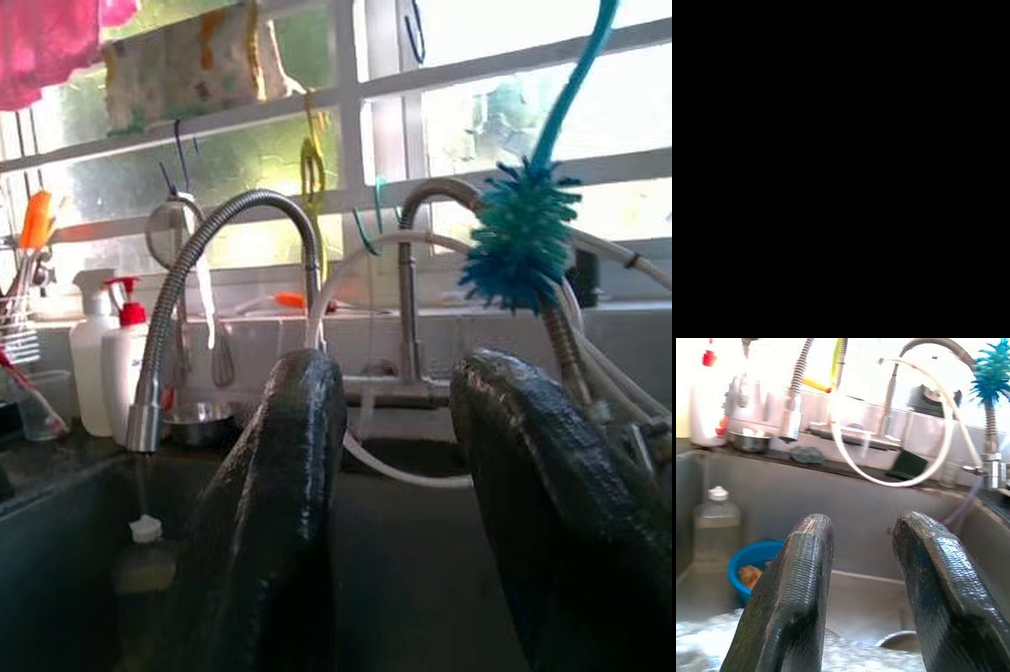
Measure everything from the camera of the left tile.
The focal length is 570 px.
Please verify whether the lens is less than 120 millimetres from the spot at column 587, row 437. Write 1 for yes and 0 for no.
1
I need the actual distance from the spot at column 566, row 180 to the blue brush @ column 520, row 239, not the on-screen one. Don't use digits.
Forty-seven millimetres.
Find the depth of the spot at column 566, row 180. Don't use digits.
Three hundred twenty-six millimetres.
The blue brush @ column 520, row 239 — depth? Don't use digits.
Three hundred seventeen millimetres.
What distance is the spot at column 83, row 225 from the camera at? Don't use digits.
Seven hundred twenty-nine millimetres.
